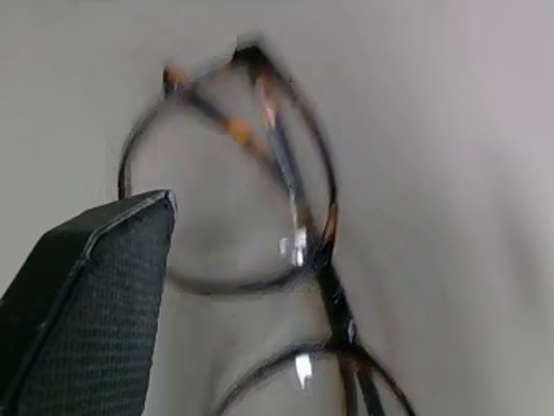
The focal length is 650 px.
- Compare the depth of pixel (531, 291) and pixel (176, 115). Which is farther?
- pixel (531, 291)
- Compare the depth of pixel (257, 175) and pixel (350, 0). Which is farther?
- pixel (350, 0)
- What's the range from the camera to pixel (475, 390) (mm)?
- approximately 168 mm
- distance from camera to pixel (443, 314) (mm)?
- approximately 172 mm
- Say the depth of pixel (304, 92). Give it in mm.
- approximately 175 mm
